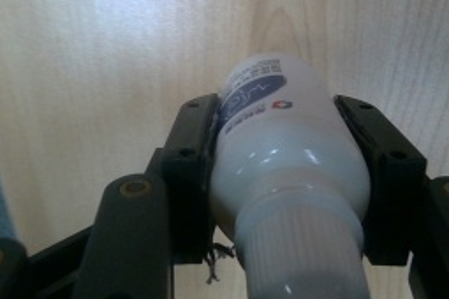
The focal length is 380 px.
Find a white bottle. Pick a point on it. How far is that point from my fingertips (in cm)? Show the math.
Where the fingertips would meet: pixel (267, 132), depth ≈ 11.2 cm
White bottle: pixel (291, 176), depth ≈ 7.0 cm
Ahead = object depth - fingertip depth = 7.0 - 11.2 = -4.2 cm
Right of the fingertips ≈ 0.1 cm
Down from the fingertips ≈ 0.6 cm
Distance = √(ahead² + right² + down²) = √((-4.2)² + 0.1² + 0.6²) = 4.2 cm
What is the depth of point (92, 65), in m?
0.150
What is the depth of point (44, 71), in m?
0.151
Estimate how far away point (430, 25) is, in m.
0.139
